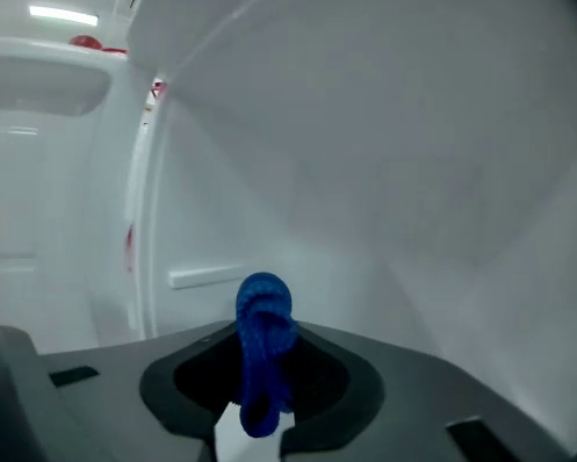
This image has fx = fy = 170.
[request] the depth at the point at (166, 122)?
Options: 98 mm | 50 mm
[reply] 98 mm
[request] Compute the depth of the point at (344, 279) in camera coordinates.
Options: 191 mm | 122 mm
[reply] 191 mm
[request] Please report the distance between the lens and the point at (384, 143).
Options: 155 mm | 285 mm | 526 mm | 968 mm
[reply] 155 mm
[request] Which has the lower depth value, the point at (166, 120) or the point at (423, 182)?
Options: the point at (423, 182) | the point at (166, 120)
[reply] the point at (166, 120)
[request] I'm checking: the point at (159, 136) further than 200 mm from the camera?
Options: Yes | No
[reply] No
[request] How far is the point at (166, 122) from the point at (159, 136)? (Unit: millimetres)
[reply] 12 mm
